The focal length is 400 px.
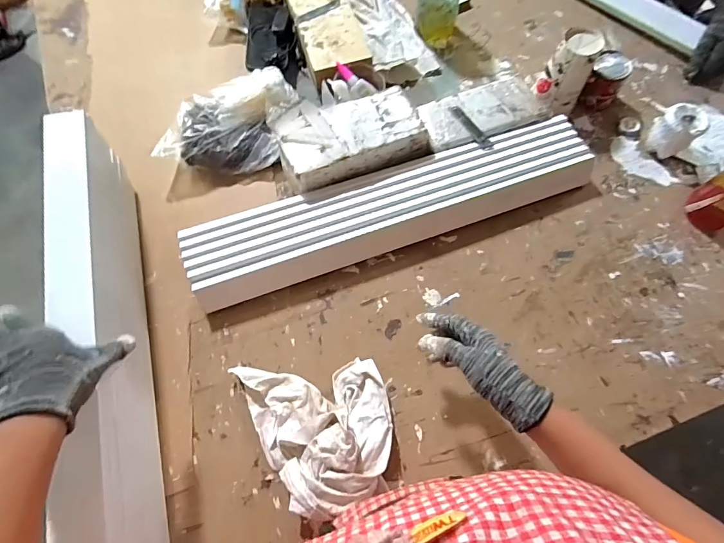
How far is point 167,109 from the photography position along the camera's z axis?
778 mm

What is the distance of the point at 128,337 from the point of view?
0.444 metres

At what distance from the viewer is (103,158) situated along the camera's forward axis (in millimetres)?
566

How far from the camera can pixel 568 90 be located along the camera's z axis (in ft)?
2.259

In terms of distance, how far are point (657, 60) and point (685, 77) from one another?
0.069 metres

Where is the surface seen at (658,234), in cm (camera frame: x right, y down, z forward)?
(48.6, -6.1, 65.2)

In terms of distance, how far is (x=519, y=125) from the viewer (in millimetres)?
666

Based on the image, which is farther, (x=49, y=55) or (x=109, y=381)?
(x=49, y=55)

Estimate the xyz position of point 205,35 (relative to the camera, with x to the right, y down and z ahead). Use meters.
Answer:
(-0.329, -0.496, 0.834)

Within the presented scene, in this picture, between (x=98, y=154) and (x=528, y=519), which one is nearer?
(x=528, y=519)

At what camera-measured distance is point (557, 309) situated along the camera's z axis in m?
0.602

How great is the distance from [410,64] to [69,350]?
0.742 m

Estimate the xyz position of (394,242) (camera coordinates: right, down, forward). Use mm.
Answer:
(53, -48, 651)

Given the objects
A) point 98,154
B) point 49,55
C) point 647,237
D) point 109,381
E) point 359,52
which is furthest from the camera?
point 49,55

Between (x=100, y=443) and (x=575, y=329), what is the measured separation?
61.7 centimetres

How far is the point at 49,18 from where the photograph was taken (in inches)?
32.47

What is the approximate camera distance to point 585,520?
0.706 feet

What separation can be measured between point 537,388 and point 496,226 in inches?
12.86

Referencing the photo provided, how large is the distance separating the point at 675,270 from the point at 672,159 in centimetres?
21.5

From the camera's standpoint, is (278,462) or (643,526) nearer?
(643,526)

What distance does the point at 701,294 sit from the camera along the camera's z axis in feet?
2.007

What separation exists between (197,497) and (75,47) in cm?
87.8

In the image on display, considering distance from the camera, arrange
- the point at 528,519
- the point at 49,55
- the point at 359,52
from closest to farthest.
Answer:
the point at 528,519 → the point at 359,52 → the point at 49,55
